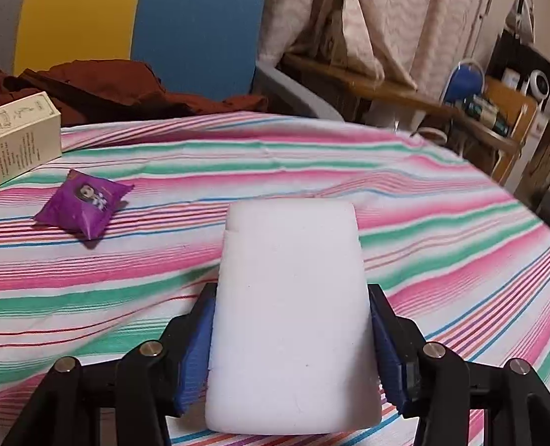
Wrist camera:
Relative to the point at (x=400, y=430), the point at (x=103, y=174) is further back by 0.13 m.
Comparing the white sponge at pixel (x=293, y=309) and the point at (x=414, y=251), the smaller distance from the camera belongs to the white sponge at pixel (x=293, y=309).
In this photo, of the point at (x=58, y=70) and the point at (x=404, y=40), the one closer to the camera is the point at (x=58, y=70).
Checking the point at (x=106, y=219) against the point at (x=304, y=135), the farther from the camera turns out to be the point at (x=304, y=135).
